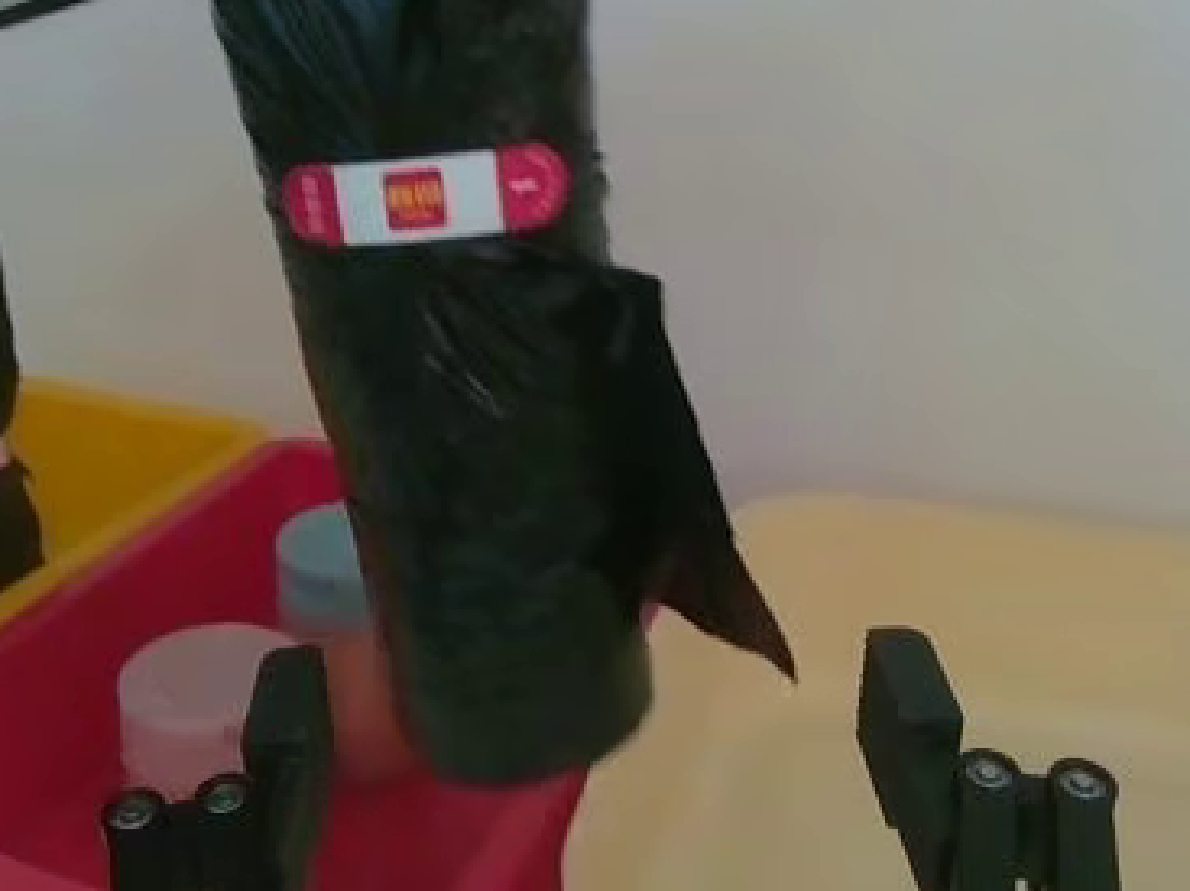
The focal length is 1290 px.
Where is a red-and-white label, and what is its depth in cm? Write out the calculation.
Pixel: (517, 186)
Edge pixels: (287, 213), (568, 183)
Apparent span = √((568 - 287)² + (213 - 183)²) = 283 px
Physical span ≈ 3.6 cm
Distance from the camera = focal length · physical span / apparent span = 1290 · 3.6 / 283 = 16.4 cm
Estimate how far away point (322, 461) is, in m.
0.50
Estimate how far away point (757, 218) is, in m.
0.48
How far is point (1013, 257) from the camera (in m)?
0.45
